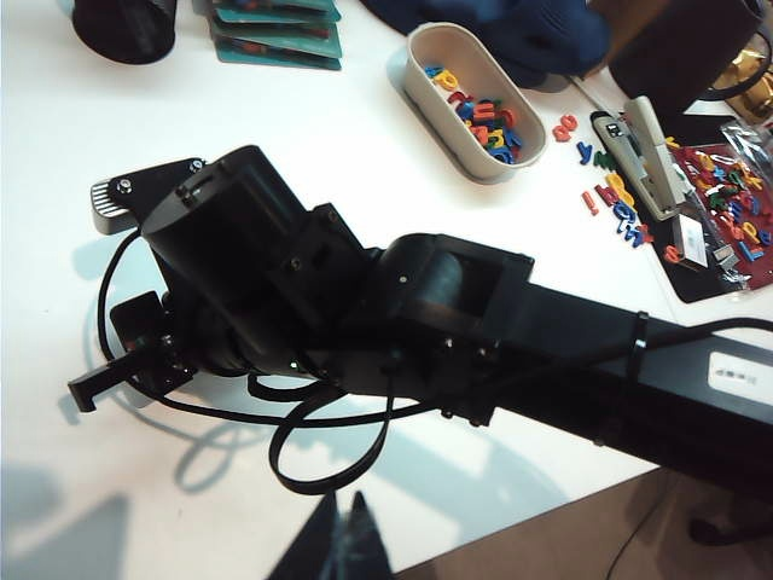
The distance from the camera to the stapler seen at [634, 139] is 0.729 metres.
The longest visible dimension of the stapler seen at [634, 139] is 0.146 metres.
